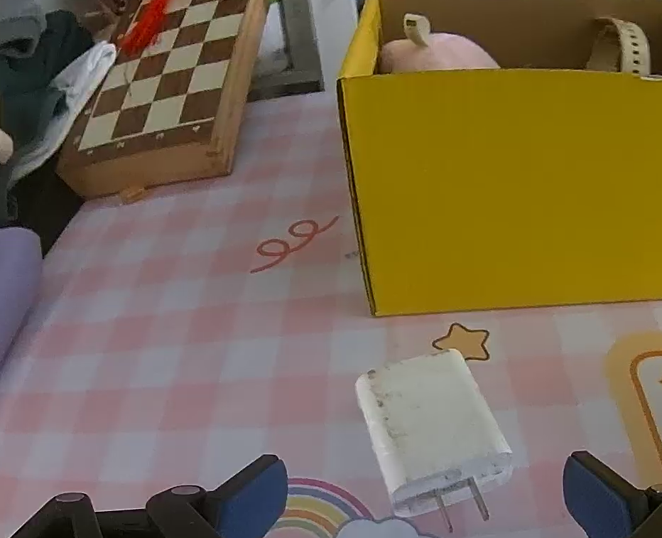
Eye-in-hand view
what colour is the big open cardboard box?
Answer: yellow
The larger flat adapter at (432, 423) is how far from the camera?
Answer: Estimated at 16.9 centimetres.
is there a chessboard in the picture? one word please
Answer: yes
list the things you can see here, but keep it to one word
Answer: charger
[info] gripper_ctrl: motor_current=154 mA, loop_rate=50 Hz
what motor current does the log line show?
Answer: the log line shows a motor current of 154 mA.
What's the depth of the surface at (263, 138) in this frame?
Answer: Maybe 43.5 centimetres.
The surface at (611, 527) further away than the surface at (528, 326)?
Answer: no
